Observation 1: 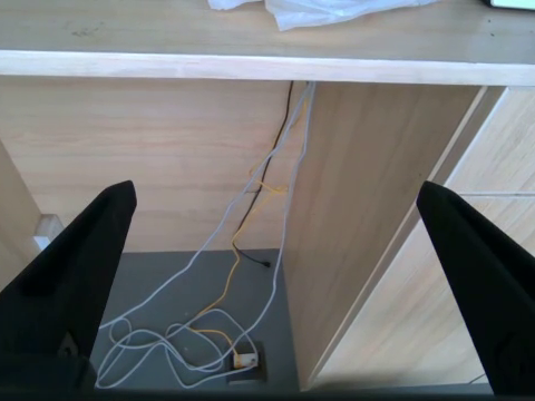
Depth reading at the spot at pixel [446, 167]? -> It's 364 millimeters away.
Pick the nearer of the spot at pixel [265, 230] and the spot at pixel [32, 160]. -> It's the spot at pixel [32, 160].
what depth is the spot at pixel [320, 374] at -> 813 millimeters from the camera.
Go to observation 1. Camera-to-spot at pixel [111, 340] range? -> It's 1040 millimeters away.
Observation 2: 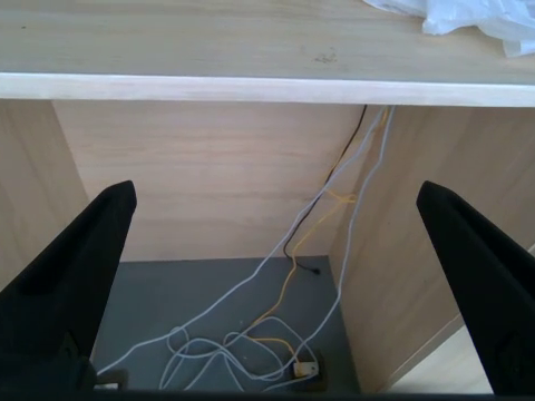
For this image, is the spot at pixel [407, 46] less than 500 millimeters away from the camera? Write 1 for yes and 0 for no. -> 1
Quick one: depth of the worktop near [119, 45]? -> Roughly 247 millimeters from the viewpoint.
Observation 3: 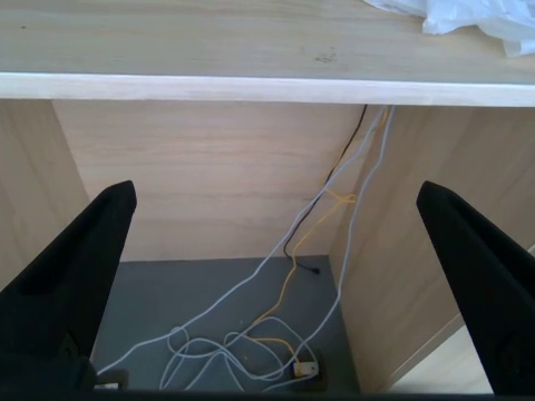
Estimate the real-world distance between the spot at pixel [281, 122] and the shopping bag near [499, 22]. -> Around 611 millimeters.
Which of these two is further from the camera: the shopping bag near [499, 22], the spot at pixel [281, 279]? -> the spot at pixel [281, 279]
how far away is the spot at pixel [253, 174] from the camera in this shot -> The depth is 973 millimeters.
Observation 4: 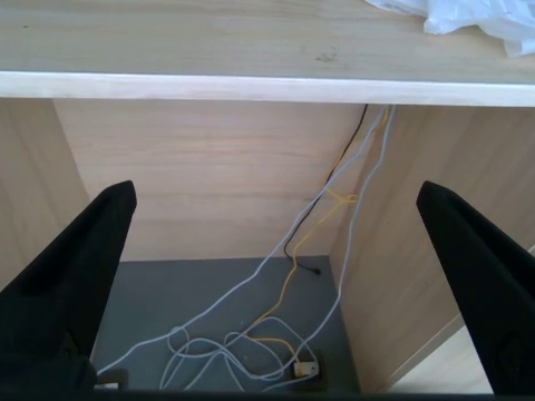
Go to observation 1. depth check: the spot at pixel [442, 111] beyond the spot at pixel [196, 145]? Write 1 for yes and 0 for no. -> 0
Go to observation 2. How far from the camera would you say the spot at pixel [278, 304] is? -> Somewhere near 1143 millimeters.
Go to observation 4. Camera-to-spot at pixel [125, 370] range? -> It's roughly 981 millimeters from the lens.
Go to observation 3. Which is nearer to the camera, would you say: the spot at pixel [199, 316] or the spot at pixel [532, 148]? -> Should be the spot at pixel [532, 148].
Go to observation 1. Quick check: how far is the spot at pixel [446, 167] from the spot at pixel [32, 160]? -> I'd say 943 millimeters.
